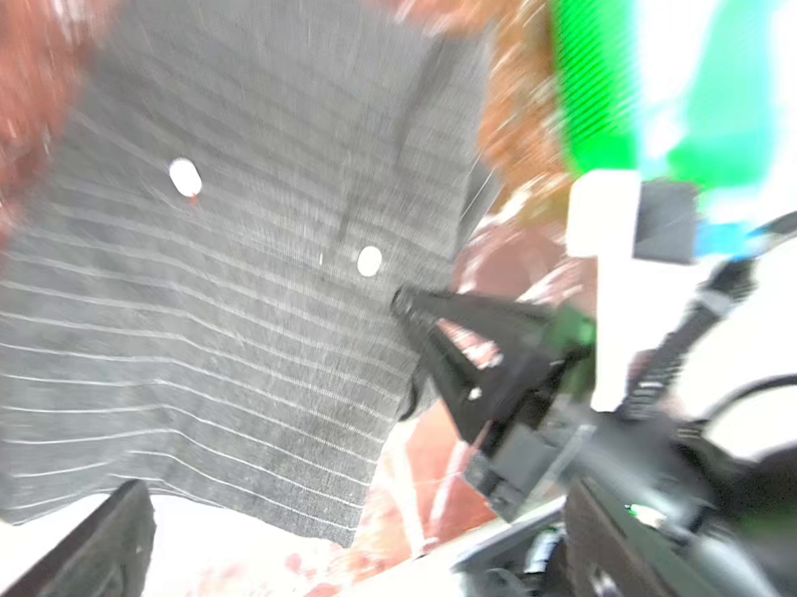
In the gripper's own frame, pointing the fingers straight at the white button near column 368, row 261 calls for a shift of 9 mm to the right and 46 mm down.
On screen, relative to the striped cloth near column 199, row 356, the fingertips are lower.
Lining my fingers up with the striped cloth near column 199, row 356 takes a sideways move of 85 mm to the left.
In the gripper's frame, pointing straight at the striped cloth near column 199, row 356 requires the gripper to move down.
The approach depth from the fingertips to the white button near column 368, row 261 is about 184 mm.
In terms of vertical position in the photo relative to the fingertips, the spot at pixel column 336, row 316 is further up.
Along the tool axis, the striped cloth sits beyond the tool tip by 139 mm.
